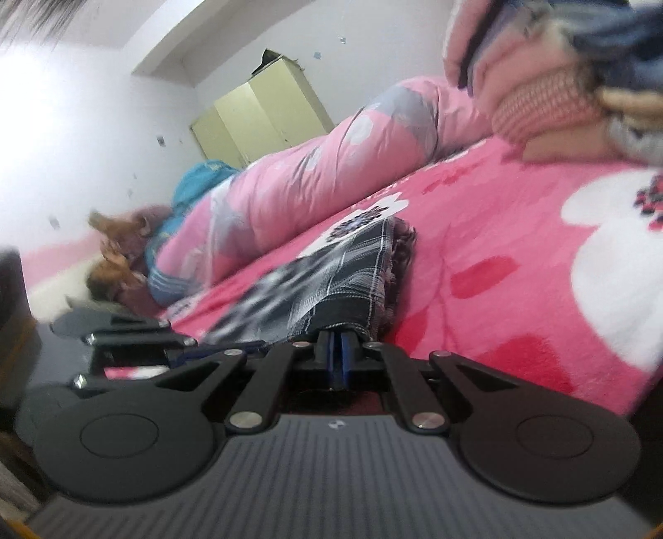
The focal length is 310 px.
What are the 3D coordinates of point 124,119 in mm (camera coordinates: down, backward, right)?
(-1042, -1764, -1607)

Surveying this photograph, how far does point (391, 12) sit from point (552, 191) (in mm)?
2919

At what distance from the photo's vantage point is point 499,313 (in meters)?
0.136

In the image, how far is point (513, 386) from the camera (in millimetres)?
66

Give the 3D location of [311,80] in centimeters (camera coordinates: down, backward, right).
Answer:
(-164.0, -254.7, -23.9)

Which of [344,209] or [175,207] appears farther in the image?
[175,207]

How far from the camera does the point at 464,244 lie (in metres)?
0.244

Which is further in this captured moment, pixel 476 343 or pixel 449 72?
pixel 449 72

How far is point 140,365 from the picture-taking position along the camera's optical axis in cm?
15.1

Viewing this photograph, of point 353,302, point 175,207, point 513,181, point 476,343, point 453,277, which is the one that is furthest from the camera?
point 175,207

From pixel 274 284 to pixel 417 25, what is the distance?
2.884 m

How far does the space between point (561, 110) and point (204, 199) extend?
0.958 meters

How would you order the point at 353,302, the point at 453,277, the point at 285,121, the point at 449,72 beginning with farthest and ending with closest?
the point at 285,121
the point at 449,72
the point at 453,277
the point at 353,302

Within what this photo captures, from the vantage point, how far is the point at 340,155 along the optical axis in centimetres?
80.1

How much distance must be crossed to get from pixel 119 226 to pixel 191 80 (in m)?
2.712

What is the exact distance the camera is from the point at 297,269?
0.342 m

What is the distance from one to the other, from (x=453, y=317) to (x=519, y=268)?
0.168 ft

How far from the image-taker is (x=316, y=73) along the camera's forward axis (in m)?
2.518

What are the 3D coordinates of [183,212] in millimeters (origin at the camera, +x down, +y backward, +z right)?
(-187, -1183, -647)

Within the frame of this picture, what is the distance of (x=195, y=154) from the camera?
8.042 ft

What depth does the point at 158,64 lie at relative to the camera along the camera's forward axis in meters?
2.158

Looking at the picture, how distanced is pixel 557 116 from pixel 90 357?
1.462 feet

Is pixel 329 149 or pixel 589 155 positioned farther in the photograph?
pixel 329 149
